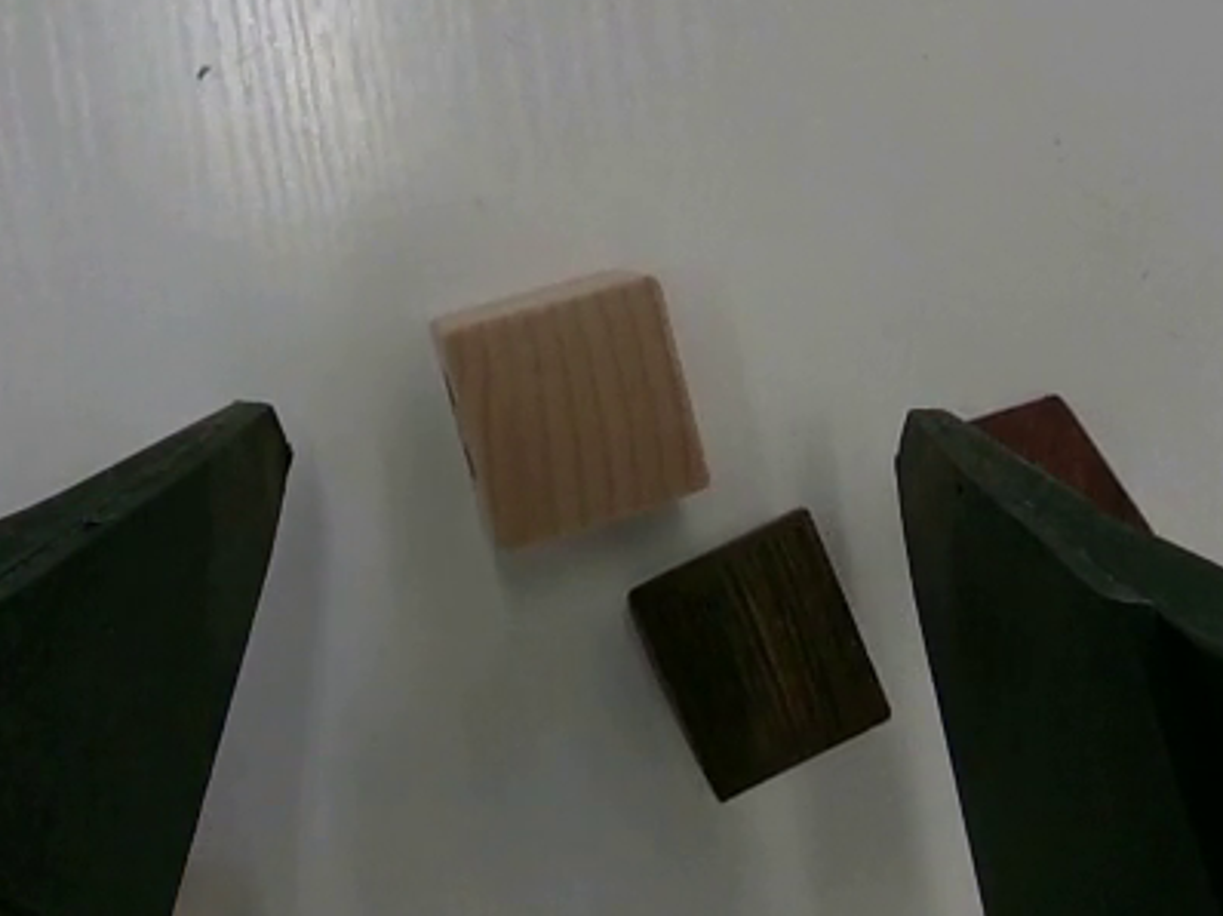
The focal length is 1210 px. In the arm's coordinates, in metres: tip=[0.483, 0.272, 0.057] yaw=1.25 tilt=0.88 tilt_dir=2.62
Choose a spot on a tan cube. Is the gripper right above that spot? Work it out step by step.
Tan cube: pixel (566, 382)
Where the gripper would land: (569, 423)
Error right in the picture ≈ 0.000 m
Error up in the picture ≈ 0.005 m
Picture right, in the arm's axes = (cos(yaw), sin(yaw)) = (cos(1.25), sin(1.25)) = (0.315, 0.949)
Picture up, in the arm's axes = (-sin(yaw), cos(yaw)) = (-0.949, 0.315)
Move = error right * picture right + error up * picture up = 0.000 * (0.315, 0.949) + 0.005 * (-0.949, 0.315) = (-0.005, 0.002) m
Goal = tip + move = (0.483, 0.272) + (-0.005, 0.002) = (0.478, 0.274) m
Length of the move = sqrt((-0.005)^2 + 0.002^2) = 0.005 m
Lined up (within 0.02 m)? 0.005 < 0.02, so yes
